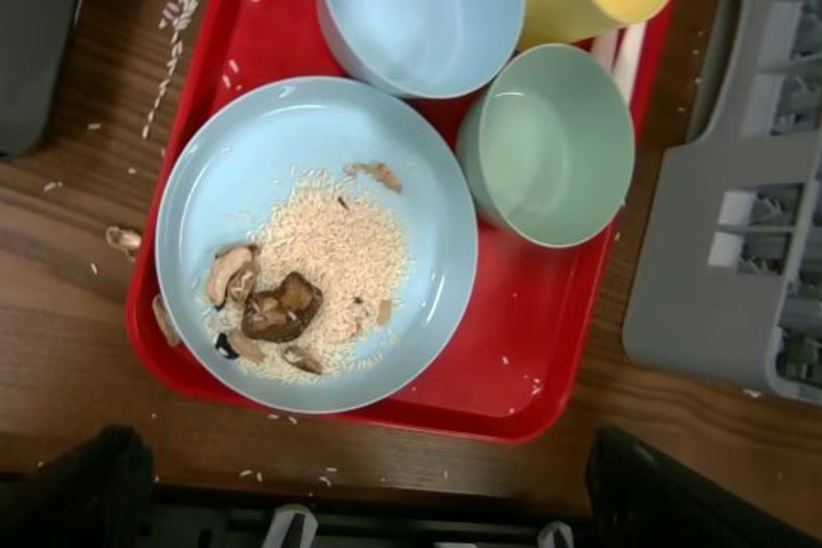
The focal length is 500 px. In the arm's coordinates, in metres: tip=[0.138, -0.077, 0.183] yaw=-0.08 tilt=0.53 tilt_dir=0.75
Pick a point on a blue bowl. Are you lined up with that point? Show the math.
Blue bowl: pixel (315, 122)
Spot straight below the gripper: (241, 314)
Gap right in the image ≈ 0.043 m
Gap up in the image ≈ 0.106 m
Image right, in the arm's axes = (cos(yaw), sin(yaw)) = (cos(-0.08), sin(-0.08)) = (0.997, -0.080)
Image up, in the arm's axes = (-sin(yaw), cos(yaw)) = (0.080, 0.997)
Move = gap right · image right + gap up · image up = 0.043 · (0.997, -0.080) + 0.106 · (0.080, 0.997) = (0.051, 0.102) m
Target = tip + move = (0.138, -0.077) + (0.051, 0.102) = (0.189, 0.025) m
Length of the move = √(0.051² + 0.102²) = 0.114 m
Lined up (within 0.02 m)? 0.114 ≥ 0.02, so no
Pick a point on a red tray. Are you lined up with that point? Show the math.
Red tray: pixel (484, 398)
Spot straight below the gripper: (241, 314)
Gap right in the image ≈ 0.168 m
Gap up in the image ≈ -0.069 m
Image right, in the arm's axes = (cos(yaw), sin(yaw)) = (cos(-0.08), sin(-0.08)) = (0.997, -0.080)
Image up, in the arm's axes = (-sin(yaw), cos(yaw)) = (0.080, 0.997)
Move = gap right · image right + gap up · image up = 0.168 · (0.997, -0.080) + (-0.069) · (0.080, 0.997) = (0.162, -0.082) m
Target = tip + move = (0.138, -0.077) + (0.162, -0.082) = (0.300, -0.159) m
Length of the move = √(0.162² + (-0.082)²) = 0.182 m
Lined up (within 0.02 m)? 0.182 ≥ 0.02, so no
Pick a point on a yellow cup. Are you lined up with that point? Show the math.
Yellow cup: pixel (567, 22)
Spot straight below the gripper: (241, 314)
Gap right in the image ≈ 0.171 m
Gap up in the image ≈ 0.162 m
Image right, in the arm's axes = (cos(yaw), sin(yaw)) = (cos(-0.08), sin(-0.08)) = (0.997, -0.080)
Image up, in the arm's axes = (-sin(yaw), cos(yaw)) = (0.080, 0.997)
Move = gap right · image right + gap up · image up = 0.171 · (0.997, -0.080) + 0.162 · (0.080, 0.997) = (0.183, 0.148) m
Target = tip + move = (0.138, -0.077) + (0.183, 0.148) = (0.321, 0.071) m
Length of the move = √(0.183² + 0.148²) = 0.235 m
Lined up (within 0.02 m)? 0.235 ≥ 0.02, so no
